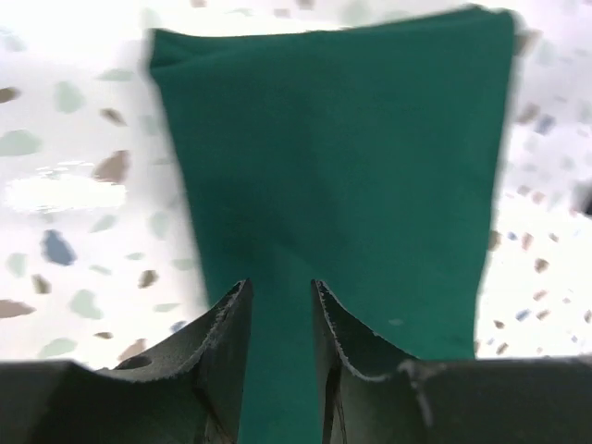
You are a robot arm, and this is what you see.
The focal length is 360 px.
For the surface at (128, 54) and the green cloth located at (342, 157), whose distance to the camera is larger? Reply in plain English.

I'd go with the green cloth located at (342, 157).

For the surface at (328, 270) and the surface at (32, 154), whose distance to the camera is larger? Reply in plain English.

I'd go with the surface at (328, 270).

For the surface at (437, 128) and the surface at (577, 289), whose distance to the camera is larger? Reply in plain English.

I'd go with the surface at (577, 289).

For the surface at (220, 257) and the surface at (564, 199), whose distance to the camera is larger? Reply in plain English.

I'd go with the surface at (564, 199).

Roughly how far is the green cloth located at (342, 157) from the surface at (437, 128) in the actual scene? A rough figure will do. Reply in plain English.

I get 68 mm.

